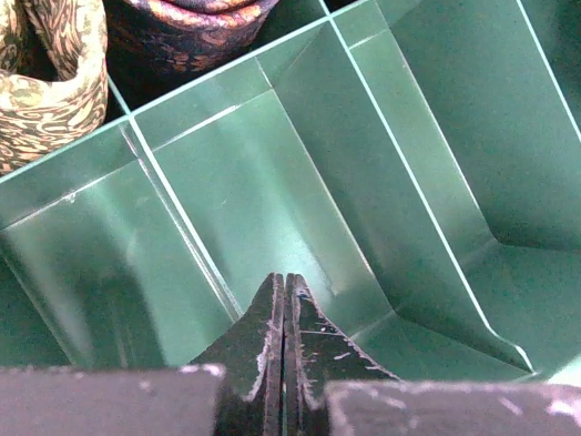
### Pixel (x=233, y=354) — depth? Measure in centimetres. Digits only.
8.6

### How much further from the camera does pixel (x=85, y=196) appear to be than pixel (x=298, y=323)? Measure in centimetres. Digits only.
9.4

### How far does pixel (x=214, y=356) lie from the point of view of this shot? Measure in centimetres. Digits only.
8.5

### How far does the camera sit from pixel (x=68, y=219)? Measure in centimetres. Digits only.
19.6

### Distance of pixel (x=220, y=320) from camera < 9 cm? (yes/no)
No

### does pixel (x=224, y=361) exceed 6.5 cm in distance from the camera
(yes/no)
Yes

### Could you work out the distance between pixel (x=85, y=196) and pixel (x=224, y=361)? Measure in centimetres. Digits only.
14.1

